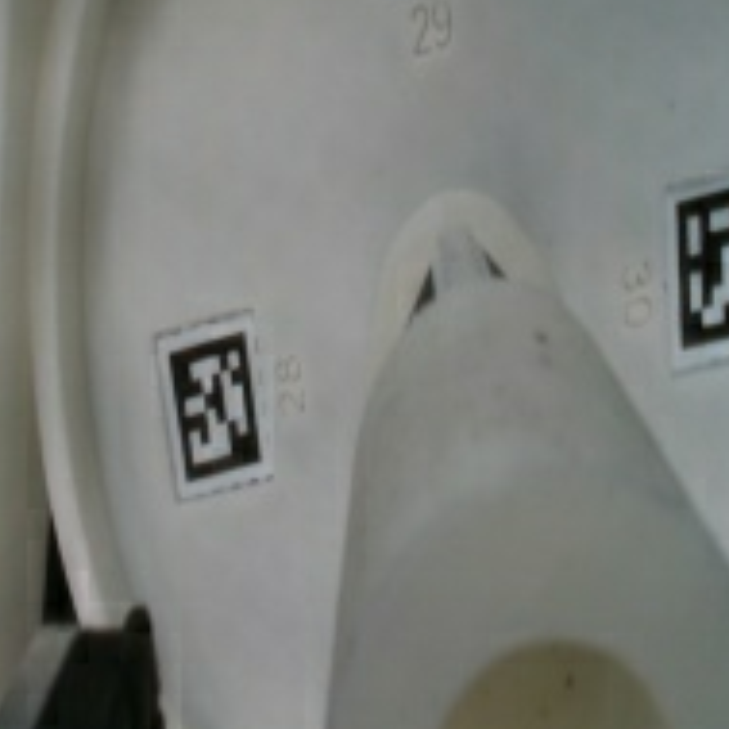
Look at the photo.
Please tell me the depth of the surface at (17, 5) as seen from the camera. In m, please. 0.126 m.
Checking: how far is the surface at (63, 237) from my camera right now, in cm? 14.3 cm.
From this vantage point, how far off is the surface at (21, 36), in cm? 12.8 cm.
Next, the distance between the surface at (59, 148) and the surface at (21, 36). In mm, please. 15 mm.
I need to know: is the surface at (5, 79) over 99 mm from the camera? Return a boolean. True
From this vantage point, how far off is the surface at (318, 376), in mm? 154 mm.
